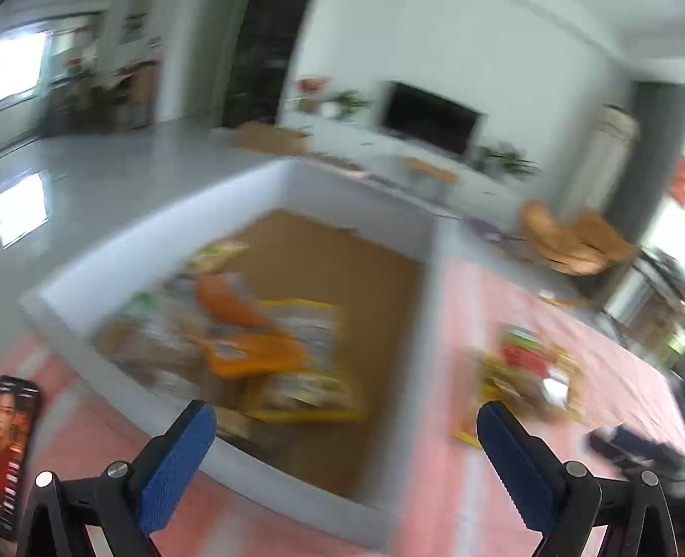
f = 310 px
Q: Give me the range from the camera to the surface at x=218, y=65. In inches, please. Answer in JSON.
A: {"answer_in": 115.2}
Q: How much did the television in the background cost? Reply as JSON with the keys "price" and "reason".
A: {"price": null, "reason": "The photo doesn't show what the television cost, so I can't tell."}
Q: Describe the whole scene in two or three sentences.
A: An open box with several packaged items inside sits on a covered table, with more packets lying on the table beside it and gripper fingers showing at the bottom of the view. Behind the table is a bright room with a shiny floor, a television, some plants and a brown chair. The picture is rather blurry.
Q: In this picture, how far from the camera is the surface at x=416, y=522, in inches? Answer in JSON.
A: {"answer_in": 7.2}
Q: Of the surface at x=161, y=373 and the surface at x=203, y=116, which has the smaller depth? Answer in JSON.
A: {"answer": "surface at x=161, y=373"}
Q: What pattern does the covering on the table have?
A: It has pink and whitish stripes.
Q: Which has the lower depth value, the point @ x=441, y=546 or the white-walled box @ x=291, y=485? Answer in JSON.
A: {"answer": "white-walled box"}
